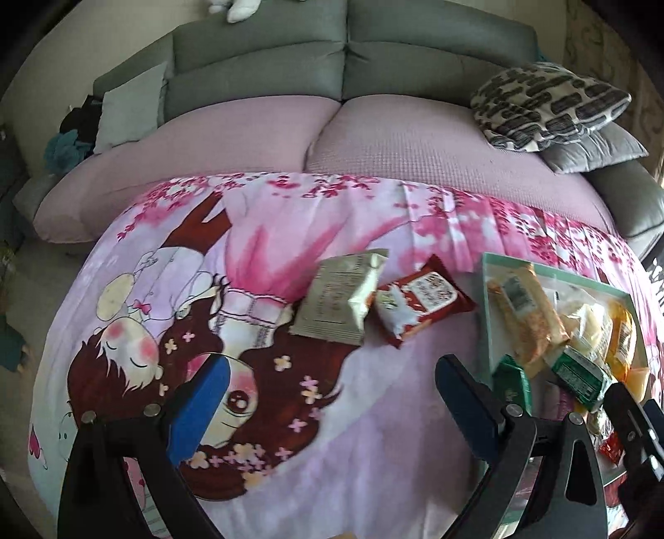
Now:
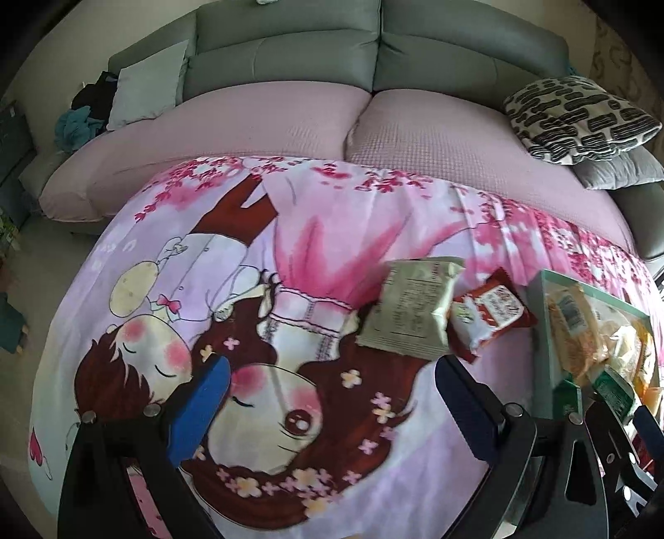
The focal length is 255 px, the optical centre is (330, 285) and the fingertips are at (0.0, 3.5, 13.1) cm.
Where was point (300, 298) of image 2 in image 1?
[244, 296]
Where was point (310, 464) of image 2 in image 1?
[247, 439]
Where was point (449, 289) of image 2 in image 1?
[370, 278]
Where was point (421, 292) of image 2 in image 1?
[343, 283]
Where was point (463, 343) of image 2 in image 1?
[387, 328]
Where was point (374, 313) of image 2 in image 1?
[303, 305]
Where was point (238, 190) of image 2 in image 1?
[201, 207]
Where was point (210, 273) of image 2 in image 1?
[174, 279]
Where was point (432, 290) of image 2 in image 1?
[353, 280]
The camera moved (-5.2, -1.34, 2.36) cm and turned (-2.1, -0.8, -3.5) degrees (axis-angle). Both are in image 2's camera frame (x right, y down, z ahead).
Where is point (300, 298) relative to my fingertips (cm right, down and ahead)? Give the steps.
In image 1: (244, 296)
Lens distortion: too large to triangulate
Depth ≈ 20.1 cm
Right of the camera = (x − centre x) × depth ÷ focal length = (300 − 330) × 20.1 ÷ 255 = -2.4 cm
Down from the camera = (y − centre y) × depth ÷ focal length = (298 − 285) × 20.1 ÷ 255 = 1.0 cm
Offset = (right, down, depth) − fingertips = (-2.4, 1.0, 20.1) − (0.0, 3.5, 13.1) = (-2.4, -2.5, 7.0) cm
If I closed now, would that point be between the fingertips? no
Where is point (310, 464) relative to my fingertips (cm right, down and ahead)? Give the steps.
In image 1: (247, 439)
Lens distortion: too large to triangulate
Depth ≈ 13.6 cm
Right of the camera ≈ -1.3 cm
Down from the camera ≈ 11.6 cm
Offset = (right, down, depth) − fingertips = (-1.3, 11.6, 13.6) − (0.0, 3.5, 13.1) = (-1.3, 8.1, 0.5) cm
If I closed now, would that point be between the fingertips? no
